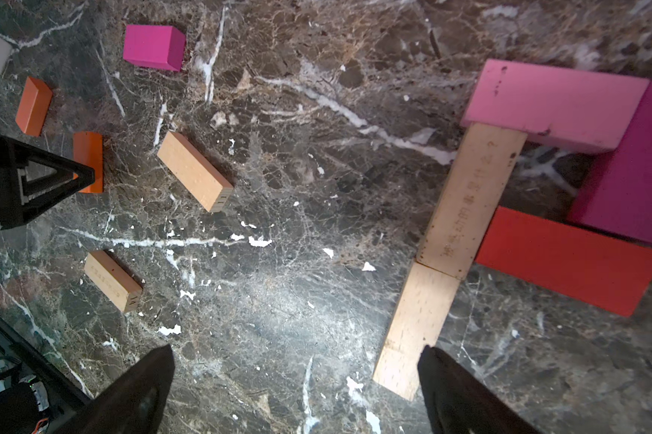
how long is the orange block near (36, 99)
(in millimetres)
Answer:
65 millimetres
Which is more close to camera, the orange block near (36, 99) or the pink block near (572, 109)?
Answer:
the pink block
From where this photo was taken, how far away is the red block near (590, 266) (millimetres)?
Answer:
114 millimetres
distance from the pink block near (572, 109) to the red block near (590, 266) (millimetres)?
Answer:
67 millimetres
